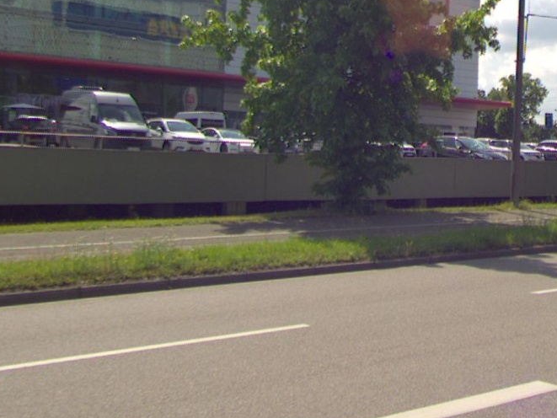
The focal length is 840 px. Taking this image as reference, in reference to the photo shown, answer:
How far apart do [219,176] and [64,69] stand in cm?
5162

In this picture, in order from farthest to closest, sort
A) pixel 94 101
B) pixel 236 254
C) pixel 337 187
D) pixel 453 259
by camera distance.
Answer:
1. pixel 94 101
2. pixel 337 187
3. pixel 453 259
4. pixel 236 254

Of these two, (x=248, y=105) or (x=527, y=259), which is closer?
(x=527, y=259)

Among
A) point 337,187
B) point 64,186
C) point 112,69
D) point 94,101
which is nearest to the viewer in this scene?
point 337,187

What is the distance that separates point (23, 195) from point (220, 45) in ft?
18.0

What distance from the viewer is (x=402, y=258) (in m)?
11.9

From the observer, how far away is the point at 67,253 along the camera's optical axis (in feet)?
35.9

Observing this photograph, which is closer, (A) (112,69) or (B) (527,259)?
(B) (527,259)

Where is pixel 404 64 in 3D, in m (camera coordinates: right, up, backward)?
(2.68, 2.96, -17.53)

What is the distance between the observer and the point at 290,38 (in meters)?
18.9

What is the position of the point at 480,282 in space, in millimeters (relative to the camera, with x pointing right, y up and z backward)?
(2453, -870, -9984)

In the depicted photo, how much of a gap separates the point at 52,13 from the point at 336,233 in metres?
64.2

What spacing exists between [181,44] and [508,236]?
9.82 m

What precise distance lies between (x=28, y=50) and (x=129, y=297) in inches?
2640

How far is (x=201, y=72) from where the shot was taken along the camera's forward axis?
7431 centimetres

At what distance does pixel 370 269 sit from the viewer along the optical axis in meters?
11.3

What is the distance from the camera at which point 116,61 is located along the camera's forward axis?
76227 millimetres

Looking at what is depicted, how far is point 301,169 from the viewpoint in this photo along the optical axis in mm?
24013

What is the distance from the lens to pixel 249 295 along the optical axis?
9.40m

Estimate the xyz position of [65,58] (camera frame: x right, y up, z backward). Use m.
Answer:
(-16.34, 11.40, -68.22)

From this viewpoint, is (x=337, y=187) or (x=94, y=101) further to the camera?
(x=94, y=101)

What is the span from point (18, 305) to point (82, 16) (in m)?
69.0

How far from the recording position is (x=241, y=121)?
19700mm
